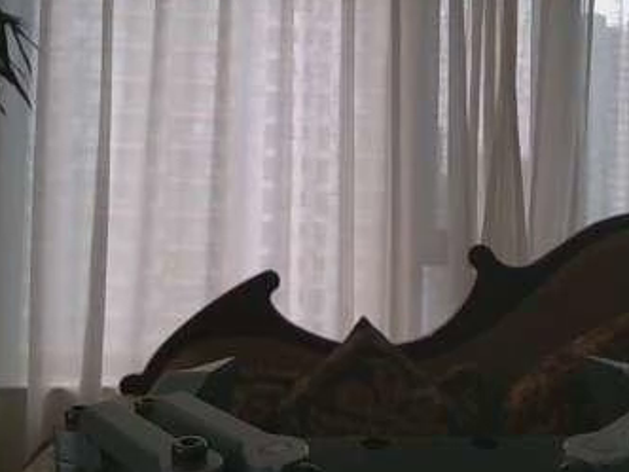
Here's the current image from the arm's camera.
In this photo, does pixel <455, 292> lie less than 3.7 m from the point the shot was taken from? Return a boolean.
true

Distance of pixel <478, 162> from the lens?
2.52 m

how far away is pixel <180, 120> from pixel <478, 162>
1.00 m

